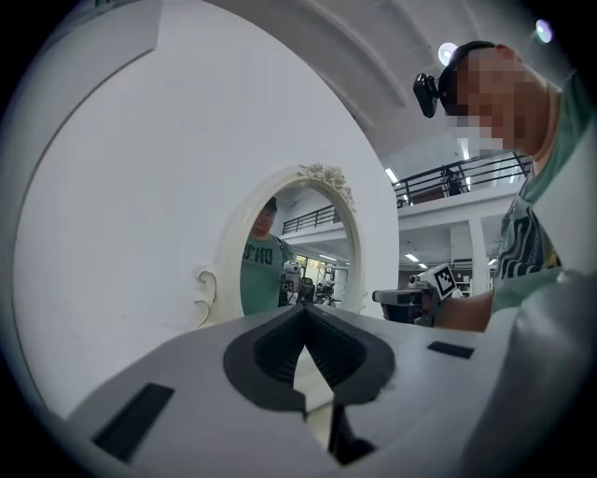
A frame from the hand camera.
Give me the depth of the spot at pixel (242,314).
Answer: Roughly 0.286 m.
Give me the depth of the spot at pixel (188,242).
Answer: Roughly 0.244 m.
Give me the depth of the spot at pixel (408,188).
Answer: Roughly 2.634 m.
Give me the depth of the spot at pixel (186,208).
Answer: Roughly 0.246 m.
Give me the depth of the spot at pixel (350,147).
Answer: Roughly 0.674 m.
